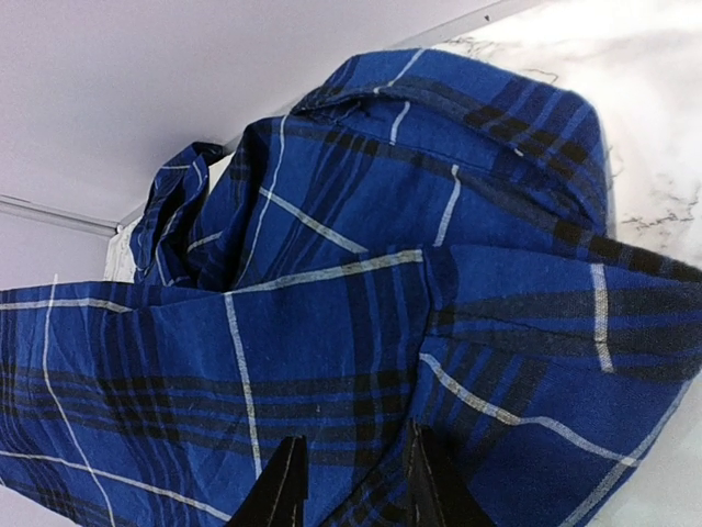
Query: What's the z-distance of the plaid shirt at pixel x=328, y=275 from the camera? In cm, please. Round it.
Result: It's roughly 14 cm from the lens.
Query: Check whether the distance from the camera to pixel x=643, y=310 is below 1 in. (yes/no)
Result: No.
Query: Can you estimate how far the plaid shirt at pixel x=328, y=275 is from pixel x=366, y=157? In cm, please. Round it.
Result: About 5 cm apart.
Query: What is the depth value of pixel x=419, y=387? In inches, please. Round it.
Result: I'd say 4 in.
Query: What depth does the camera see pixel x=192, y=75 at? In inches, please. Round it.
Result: Roughly 9 in.
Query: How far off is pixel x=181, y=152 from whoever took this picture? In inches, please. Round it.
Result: Roughly 14 in from the viewpoint.
